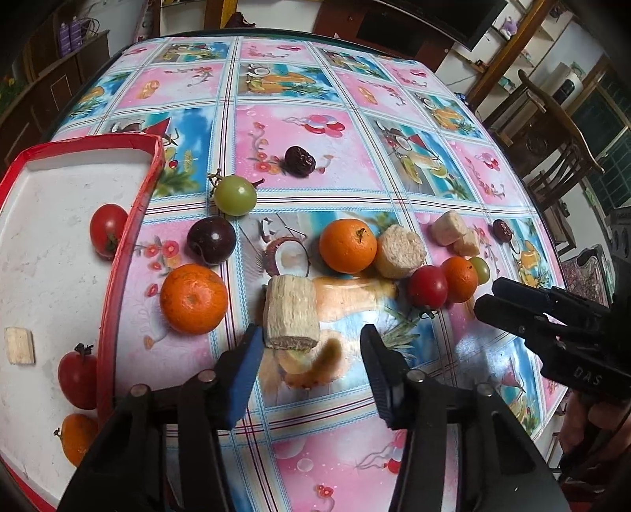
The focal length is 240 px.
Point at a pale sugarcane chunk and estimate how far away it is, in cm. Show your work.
Position in the image: (291, 311)
Opposite edges: (264, 313), (317, 313)
Apparent size = 317 - 264 = 53 px
Actual size ≈ 2.7 cm
Distance = focal length × actual size / apparent size = 240 × 2.7 / 53 = 12.2 cm
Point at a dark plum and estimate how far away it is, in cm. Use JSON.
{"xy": [211, 240], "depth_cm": 12.3}
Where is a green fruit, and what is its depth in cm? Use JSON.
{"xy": [235, 195], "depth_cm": 13.7}
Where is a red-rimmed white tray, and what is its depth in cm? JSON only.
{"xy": [130, 232], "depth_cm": 11.0}
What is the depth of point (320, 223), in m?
0.169
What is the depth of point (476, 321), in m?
0.174
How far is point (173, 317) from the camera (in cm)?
9.8
